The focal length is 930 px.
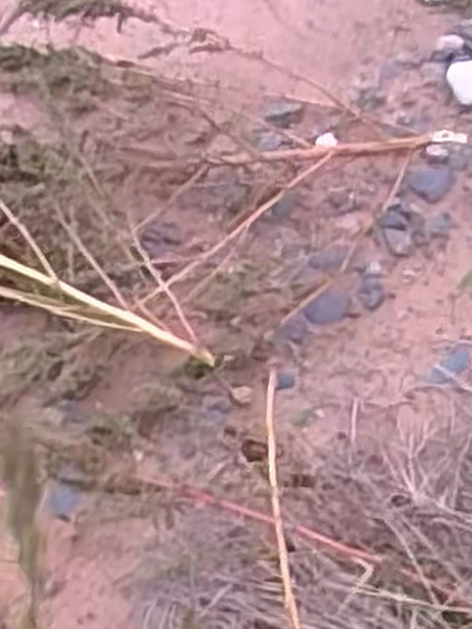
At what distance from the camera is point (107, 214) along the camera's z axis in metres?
1.028

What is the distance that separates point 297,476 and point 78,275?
32.2 centimetres

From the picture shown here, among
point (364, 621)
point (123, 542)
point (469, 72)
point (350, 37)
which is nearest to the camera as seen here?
point (364, 621)

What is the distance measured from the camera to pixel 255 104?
1.215 meters

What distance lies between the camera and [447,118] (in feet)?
3.724

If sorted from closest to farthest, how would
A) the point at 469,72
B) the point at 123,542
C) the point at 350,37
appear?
the point at 123,542, the point at 469,72, the point at 350,37

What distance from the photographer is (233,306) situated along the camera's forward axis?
102.5 cm

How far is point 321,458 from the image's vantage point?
0.960 metres

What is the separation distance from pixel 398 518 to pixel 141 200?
0.465 meters

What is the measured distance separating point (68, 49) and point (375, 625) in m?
0.859

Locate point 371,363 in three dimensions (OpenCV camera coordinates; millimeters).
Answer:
(150, 54, 1024)

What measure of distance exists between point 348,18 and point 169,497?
30.58 inches

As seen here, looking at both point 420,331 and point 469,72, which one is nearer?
point 420,331

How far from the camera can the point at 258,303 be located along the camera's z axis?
102.4 centimetres

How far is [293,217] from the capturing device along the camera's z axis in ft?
3.605

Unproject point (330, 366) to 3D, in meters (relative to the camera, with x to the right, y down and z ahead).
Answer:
(0.103, 0.056, 1.013)

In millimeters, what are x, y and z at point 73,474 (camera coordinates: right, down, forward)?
(-138, 137, 814)

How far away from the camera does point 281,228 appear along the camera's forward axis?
1.095 m

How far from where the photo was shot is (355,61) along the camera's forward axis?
1.241m

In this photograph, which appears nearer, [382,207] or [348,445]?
[348,445]

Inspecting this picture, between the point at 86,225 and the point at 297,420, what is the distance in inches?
12.57

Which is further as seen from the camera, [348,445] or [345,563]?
[348,445]

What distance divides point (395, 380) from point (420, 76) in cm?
43.0
